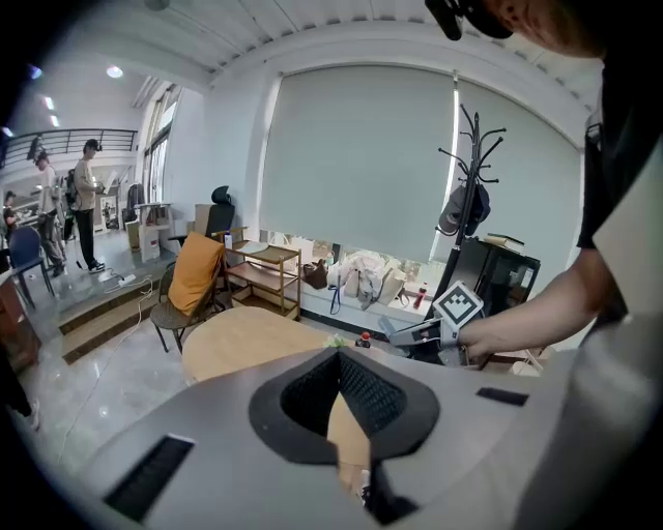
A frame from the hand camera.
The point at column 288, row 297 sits 149 cm from the camera.
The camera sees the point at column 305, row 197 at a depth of 139 cm.
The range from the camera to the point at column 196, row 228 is 164 cm.
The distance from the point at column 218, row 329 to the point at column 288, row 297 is 87 cm.
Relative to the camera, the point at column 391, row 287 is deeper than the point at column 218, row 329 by 56 cm.
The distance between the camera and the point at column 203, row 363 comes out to 45 cm.
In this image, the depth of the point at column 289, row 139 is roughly 127 cm.
